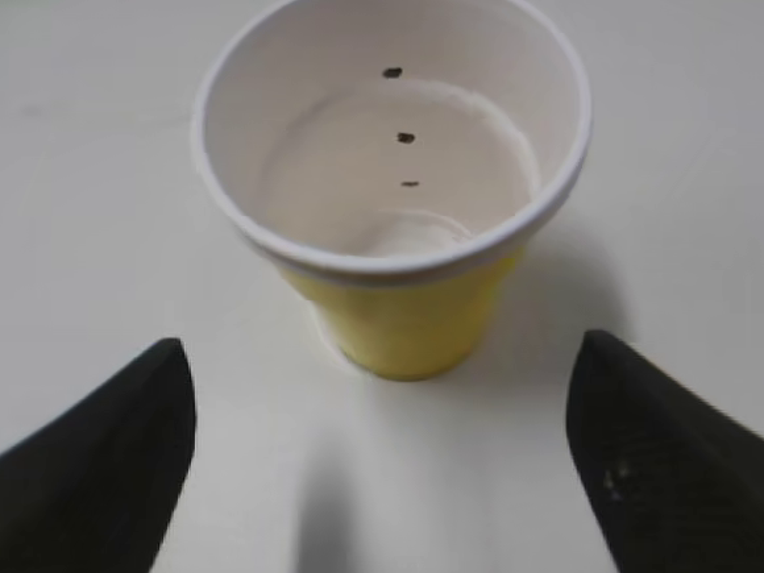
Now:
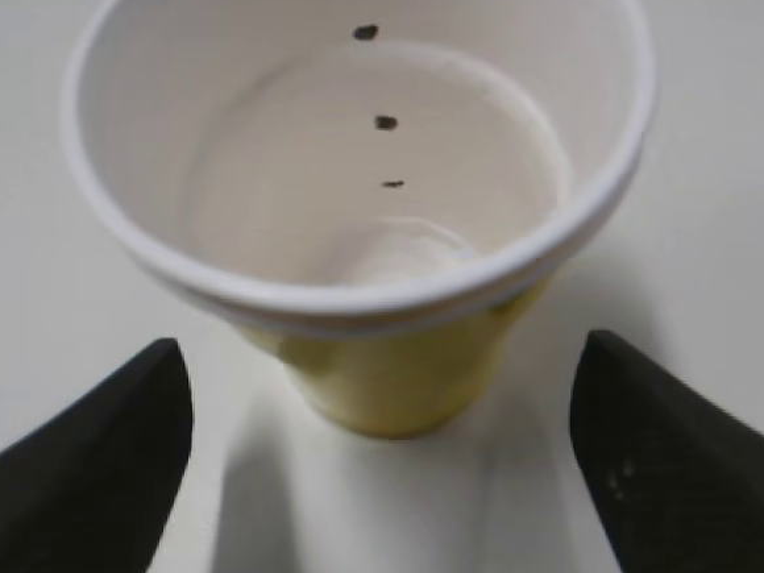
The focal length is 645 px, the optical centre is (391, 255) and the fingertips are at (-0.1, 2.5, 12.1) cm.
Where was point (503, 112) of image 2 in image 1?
[492, 132]
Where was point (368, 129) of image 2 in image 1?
[392, 142]
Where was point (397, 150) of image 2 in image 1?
[413, 159]
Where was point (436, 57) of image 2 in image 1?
[444, 90]
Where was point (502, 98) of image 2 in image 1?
[491, 121]
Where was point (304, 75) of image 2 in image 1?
[348, 103]
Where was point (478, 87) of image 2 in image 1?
[474, 113]
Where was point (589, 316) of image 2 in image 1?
[565, 287]
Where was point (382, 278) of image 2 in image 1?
[397, 255]
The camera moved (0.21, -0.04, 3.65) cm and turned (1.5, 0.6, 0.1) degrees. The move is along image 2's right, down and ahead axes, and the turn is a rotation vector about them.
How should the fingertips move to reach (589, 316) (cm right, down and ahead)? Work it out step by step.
Same point in image 1: (565, 287)
Lens distortion: small
Corrected for the turn = (565, 287) rotated by (-1.5, -0.6, -0.1) degrees = (558, 304)
Shift in x = 558 - 589 = -31 px
Pixels from centre = 558 - 391 = 167 px
Depth = (focal length * move right - pixels from centre * move ahead) / shift = (645 * 0.21 - 167 * 3.65) / (-31) = (135.45 - 609.55) / (-31) = -474.1 / (-31) = 15.3 cm
Right of the camera = (x - centre x) * depth / focal length = (589 - 391) * 15.3 / 645 = 4.7 cm
Down from the camera = (y - centre y) * depth / focal length = (316 - 255) * 15.3 / 645 = 1.4 cm
From the fingertips = (right, down, depth) - fingertips = (4.7, 1.4, 15.3) - (-0.1, 2.5, 12.1) = (4.8, -1.1, 3.2) cm
Between the fingers? no
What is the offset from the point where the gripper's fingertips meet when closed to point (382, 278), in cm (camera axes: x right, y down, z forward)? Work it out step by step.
Same point in image 1: (397, 255)
Lens distortion: small
Corrected for the turn = (397, 255) rotated by (-1.5, -0.6, -0.1) degrees = (390, 272)
Shift in x = 390 - 382 = 8 px, too small to triangulate
Depth by eye ≈ 15.5 cm
Right of the camera = (x - centre x) * depth / focal length = (382 - 391) * 15.5 / 645 = -0.2 cm
Down from the camera = (y - centre y) * depth / focal length = (278 - 255) * 15.5 / 645 = 0.6 cm
From the fingertips = (right, down, depth) - fingertips = (-0.2, 0.6, 15.5) - (-0.1, 2.5, 12.1) = (-0.1, -1.9, 3.4) cm
Between the fingers? no
